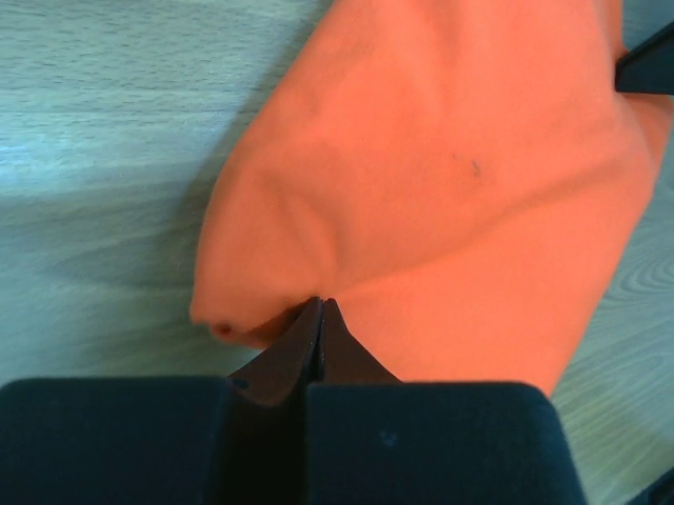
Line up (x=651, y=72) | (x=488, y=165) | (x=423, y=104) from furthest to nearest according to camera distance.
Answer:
(x=651, y=72) → (x=488, y=165) → (x=423, y=104)

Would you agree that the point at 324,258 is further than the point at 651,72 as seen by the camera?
No

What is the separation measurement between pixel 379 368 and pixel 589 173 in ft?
0.643

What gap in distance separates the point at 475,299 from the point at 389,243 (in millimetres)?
59

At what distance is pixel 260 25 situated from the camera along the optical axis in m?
0.146

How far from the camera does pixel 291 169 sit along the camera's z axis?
0.138 metres

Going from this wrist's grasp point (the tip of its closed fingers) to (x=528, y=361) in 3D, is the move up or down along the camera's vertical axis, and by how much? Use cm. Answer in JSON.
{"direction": "down", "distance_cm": 3.7}

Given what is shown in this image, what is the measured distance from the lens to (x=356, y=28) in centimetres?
14.8

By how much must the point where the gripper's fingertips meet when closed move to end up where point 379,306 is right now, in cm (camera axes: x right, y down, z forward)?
(2.2, 0.4, 2.0)

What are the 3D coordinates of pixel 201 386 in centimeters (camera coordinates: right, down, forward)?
(-1.1, 1.1, 3.4)

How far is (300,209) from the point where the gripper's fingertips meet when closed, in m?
0.035

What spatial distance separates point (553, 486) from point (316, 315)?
0.321ft

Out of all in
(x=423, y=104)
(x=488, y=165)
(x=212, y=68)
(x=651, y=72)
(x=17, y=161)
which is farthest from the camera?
(x=651, y=72)

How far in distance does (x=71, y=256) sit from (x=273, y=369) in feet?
0.279

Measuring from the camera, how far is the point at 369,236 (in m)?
0.158

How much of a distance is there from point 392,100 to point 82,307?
13.0cm

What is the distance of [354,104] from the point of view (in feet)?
0.492

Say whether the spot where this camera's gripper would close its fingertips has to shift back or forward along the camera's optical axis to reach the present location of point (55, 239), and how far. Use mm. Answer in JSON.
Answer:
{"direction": "back", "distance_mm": 26}

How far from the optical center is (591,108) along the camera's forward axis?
0.714 feet

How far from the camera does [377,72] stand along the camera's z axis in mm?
152

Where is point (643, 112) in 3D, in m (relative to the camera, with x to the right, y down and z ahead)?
(0.183, -0.088, 0.245)

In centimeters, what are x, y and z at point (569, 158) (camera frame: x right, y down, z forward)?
(11.9, -5.2, 21.2)

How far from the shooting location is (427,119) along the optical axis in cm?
16.7

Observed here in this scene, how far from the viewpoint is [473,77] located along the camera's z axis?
176 millimetres

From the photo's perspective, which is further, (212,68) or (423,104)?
(423,104)

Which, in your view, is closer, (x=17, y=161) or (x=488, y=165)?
(x=17, y=161)

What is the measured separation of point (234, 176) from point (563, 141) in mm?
171
